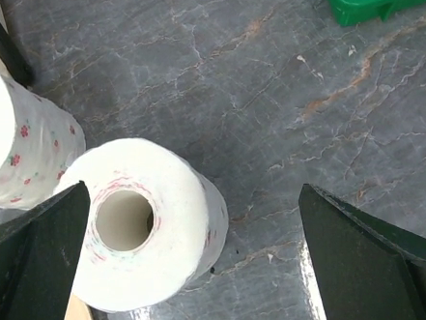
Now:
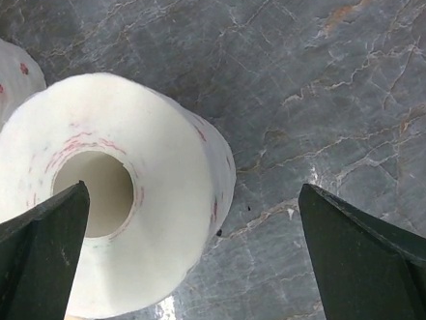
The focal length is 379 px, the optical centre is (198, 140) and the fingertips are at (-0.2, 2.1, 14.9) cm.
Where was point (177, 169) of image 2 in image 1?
[185, 206]
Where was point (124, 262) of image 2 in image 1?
[142, 269]
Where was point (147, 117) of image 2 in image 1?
[167, 170]
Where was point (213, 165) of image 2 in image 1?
[210, 206]
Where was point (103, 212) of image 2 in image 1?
[130, 234]
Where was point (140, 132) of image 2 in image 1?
[162, 180]
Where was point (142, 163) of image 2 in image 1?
[161, 201]
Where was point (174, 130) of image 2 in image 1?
[185, 180]
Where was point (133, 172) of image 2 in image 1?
[155, 206]
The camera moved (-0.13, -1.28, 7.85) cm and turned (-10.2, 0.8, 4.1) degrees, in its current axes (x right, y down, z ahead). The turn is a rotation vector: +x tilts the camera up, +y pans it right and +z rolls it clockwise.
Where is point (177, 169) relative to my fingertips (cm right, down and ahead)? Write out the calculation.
In image 1: (185, 206)
Lens distortion: small
With the camera's turn undone = (185, 206) rotated by (10.2, -0.8, -4.1) degrees = (182, 139)
Shift in y = 139 - 169 = -30 px
Pixels from centre = 139 - 140 = -1 px
Depth = (focal length × move down - pixels from centre × move ahead) / shift = (379 × (-1.28) - (-1) × 7.85) / (-30) = (-485.12 - (-7.85)) / (-30) = -477.27 / (-30) = 15.9 cm
Right of the camera = (x - centre x) × depth / focal length = (177 - 198) × 15.9 / 379 = -0.9 cm
Down from the camera = (y - centre y) × depth / focal length = (169 - 140) × 15.9 / 379 = 1.2 cm
Offset = (right, down, depth) - fingertips = (-0.9, 1.2, 15.9) - (-0.2, 2.1, 14.9) = (-0.7, -0.9, 1.0) cm
Between the fingers? maybe
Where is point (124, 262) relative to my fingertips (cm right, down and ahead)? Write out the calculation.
In image 1: (142, 269)
Lens distortion: small
With the camera's turn undone = (142, 269) rotated by (10.2, -0.8, -4.1) degrees = (146, 201)
Shift in y = 201 - 262 = -61 px
Pixels from centre = 201 - 140 = 61 px
Depth = (focal length × move down - pixels from centre × move ahead) / shift = (379 × (-1.28) - 61 × 7.85) / (-61) = (-485.12 - 478.85) / (-61) = -963.97 / (-61) = 15.8 cm
Right of the camera = (x - centre x) × depth / focal length = (124 - 198) × 15.8 / 379 = -3.1 cm
Down from the camera = (y - centre y) × depth / focal length = (262 - 140) × 15.8 / 379 = 5.1 cm
Offset = (right, down, depth) - fingertips = (-3.1, 5.1, 15.8) - (-0.2, 2.1, 14.9) = (-2.9, 3.0, 0.9) cm
Between the fingers? no
